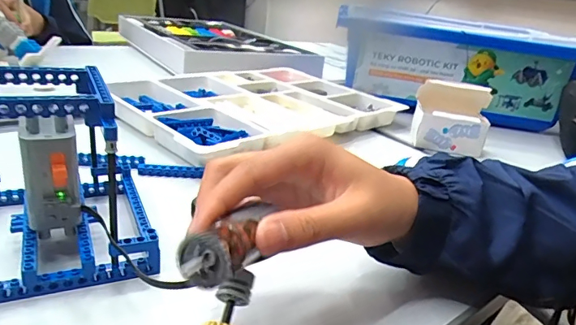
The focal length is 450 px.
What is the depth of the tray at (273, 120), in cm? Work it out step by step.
Opposite edges: (137, 130), (393, 102)
Actual size ≈ 36.6 cm
Size in pixels = sqrt((393 - 137)^2 + (130 - 102)^2) = 258 px
Depth = focal length * actual size / size in pixels = 450 * 36.6 / 258 = 63.8 cm
